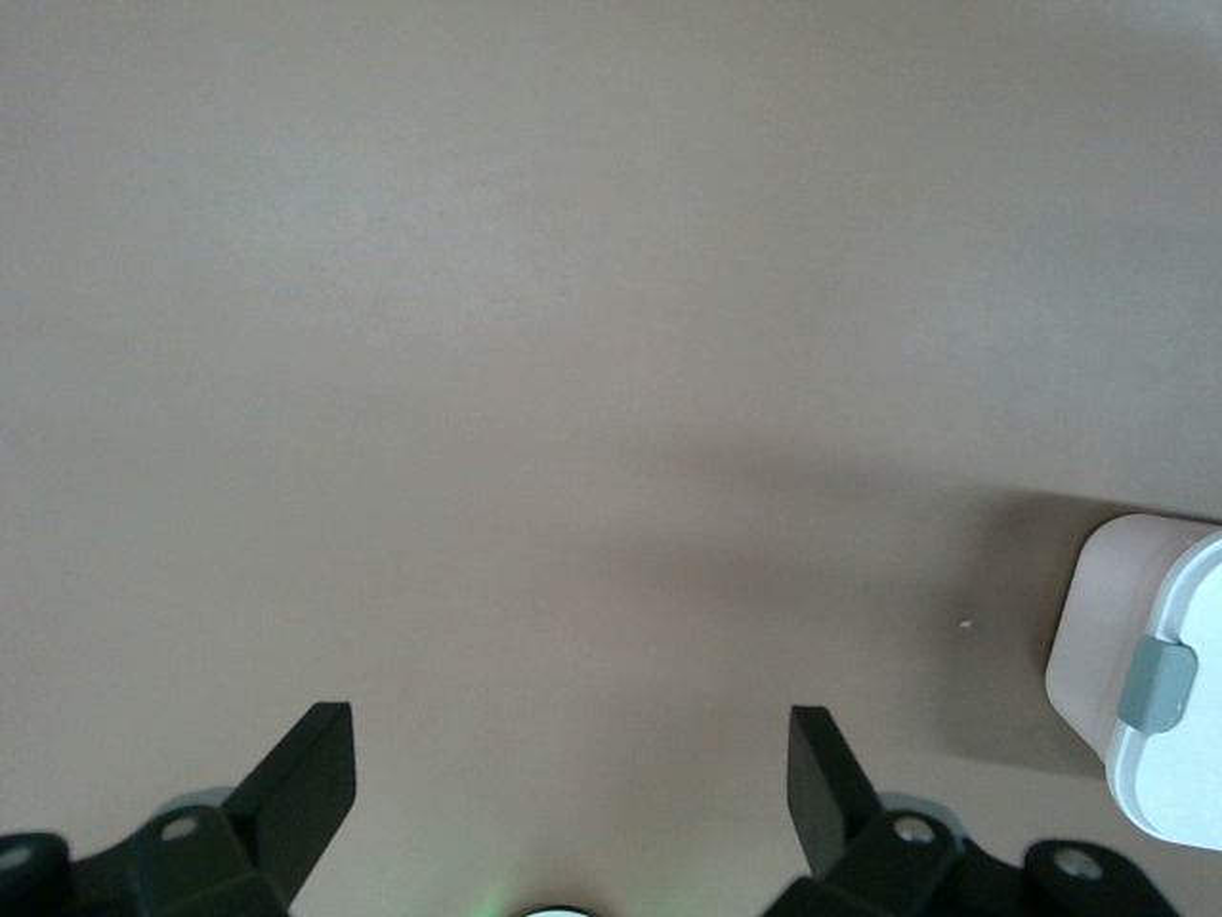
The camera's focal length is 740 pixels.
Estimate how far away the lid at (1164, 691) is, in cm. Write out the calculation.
Real size ≈ 18.9 cm
Endpoints: (1164, 579), (1164, 837)
Apparent size = 837 − 579 = 258 px
Depth = focal length × real size / apparent size = 740 × 18.9 / 258 = 54.2 cm
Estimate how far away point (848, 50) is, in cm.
57.9
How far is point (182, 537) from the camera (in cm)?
64.8
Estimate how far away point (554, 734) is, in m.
0.679
